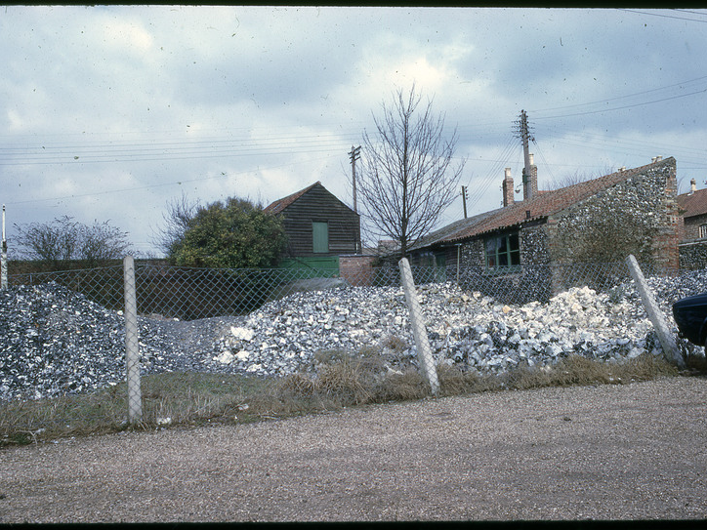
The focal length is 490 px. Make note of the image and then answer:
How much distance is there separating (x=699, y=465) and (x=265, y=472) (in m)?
2.52

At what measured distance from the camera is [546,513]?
2249 millimetres

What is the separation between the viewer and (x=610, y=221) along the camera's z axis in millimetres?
17164

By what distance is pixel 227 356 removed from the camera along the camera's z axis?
9.34 meters

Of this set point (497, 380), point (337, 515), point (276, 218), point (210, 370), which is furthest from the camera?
point (276, 218)

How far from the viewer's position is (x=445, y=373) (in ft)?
17.6

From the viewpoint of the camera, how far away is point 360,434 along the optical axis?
12.5ft

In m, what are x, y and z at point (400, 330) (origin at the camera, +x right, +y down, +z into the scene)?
(0.73, 1.01, 7.62)

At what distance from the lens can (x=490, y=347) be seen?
6.29 m

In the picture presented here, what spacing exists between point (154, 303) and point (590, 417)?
8.99 metres

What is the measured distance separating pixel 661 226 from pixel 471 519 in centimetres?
1898

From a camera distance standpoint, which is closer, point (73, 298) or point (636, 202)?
point (73, 298)

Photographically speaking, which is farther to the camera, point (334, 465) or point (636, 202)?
point (636, 202)

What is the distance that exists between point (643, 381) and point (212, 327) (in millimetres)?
8116

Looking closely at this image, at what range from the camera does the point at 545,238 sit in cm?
1734

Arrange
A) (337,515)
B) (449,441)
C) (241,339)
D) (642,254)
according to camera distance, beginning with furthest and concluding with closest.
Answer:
(642,254) > (241,339) > (449,441) > (337,515)

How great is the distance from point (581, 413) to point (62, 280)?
12.3 metres

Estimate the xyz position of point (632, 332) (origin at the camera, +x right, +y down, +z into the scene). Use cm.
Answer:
(419, 101, 744)

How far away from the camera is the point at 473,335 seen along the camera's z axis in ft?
22.1

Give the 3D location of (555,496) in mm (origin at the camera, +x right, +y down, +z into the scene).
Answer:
(994, 1142, 2440)

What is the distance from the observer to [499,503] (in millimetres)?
2375

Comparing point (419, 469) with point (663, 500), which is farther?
point (419, 469)

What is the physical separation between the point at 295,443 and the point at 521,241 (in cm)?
1661
